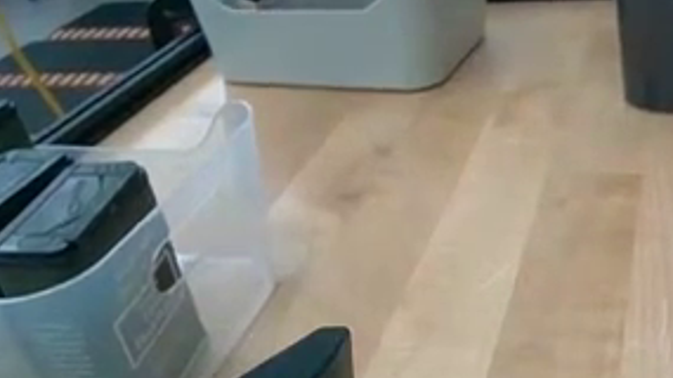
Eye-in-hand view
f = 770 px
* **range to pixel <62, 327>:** 0.245 m
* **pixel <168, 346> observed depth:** 0.282 m
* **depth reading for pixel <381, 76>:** 0.512 m
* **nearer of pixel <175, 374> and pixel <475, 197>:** pixel <175, 374>
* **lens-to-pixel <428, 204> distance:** 0.389 m
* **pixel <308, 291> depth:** 0.344 m
